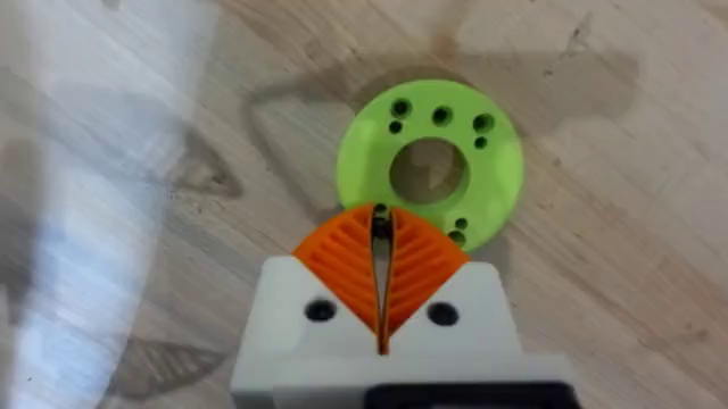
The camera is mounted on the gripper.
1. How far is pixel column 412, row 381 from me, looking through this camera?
9.0 centimetres.
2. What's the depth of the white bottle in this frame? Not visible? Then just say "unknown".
unknown
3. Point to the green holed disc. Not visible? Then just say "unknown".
column 431, row 165
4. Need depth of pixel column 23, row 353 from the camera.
25.1 centimetres.
